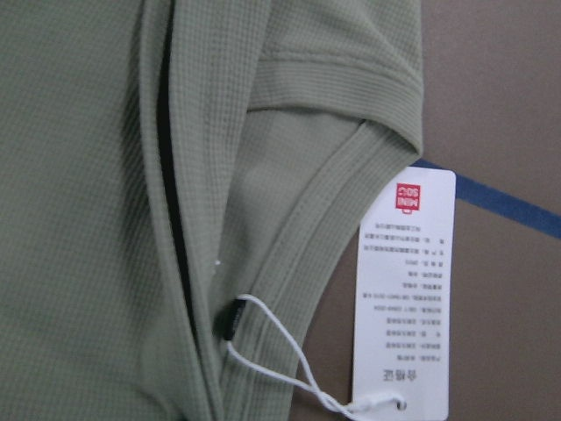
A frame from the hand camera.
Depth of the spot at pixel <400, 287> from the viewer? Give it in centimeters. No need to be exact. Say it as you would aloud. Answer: sixteen centimetres
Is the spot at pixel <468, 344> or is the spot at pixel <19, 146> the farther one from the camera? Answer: the spot at pixel <468, 344>
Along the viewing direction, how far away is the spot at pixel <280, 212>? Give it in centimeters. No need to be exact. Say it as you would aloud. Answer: fifteen centimetres
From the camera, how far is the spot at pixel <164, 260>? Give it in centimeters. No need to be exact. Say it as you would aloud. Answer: thirteen centimetres
